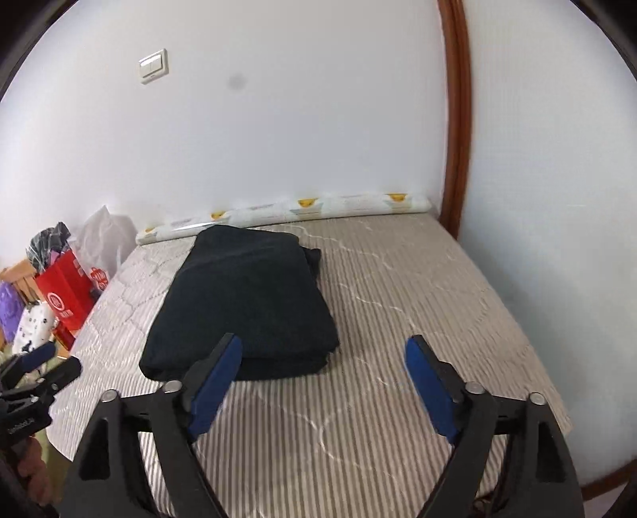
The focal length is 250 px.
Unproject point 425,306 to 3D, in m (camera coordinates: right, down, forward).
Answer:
(0.168, 0.057, 0.392)

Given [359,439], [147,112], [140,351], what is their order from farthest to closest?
[147,112]
[140,351]
[359,439]

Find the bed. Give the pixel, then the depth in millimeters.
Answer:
[418, 299], 405 millimeters

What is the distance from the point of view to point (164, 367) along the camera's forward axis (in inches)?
9.88

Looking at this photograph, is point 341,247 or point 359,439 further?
point 341,247

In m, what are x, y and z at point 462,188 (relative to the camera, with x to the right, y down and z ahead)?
(0.359, -0.220, 0.553)

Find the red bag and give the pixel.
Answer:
(64,295)

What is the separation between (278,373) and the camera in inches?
11.85

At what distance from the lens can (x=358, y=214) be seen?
62.9cm

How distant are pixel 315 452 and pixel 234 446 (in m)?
0.096

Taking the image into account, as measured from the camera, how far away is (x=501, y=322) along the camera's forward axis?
0.344 metres

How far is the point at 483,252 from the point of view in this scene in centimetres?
54.1

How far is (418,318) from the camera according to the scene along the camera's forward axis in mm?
373

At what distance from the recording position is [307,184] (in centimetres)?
60.5

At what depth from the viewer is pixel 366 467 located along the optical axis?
20.6 cm

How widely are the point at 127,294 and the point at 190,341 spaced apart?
337 millimetres

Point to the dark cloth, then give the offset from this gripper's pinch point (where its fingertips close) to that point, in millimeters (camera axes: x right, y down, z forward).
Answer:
(243, 303), offset (-112, 6, 191)

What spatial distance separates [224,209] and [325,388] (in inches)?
20.96

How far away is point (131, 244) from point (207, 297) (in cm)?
55.1

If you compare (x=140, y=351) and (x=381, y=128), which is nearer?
(x=140, y=351)

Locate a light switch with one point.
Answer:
[153, 66]
